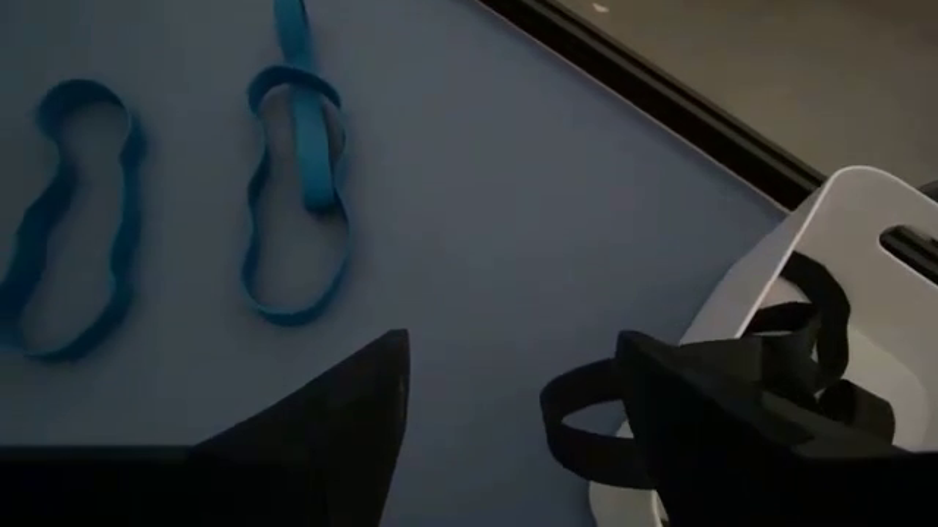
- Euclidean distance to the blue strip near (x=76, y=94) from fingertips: 29.3cm
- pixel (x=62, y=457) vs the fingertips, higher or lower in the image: lower
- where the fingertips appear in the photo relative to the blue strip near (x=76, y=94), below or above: below
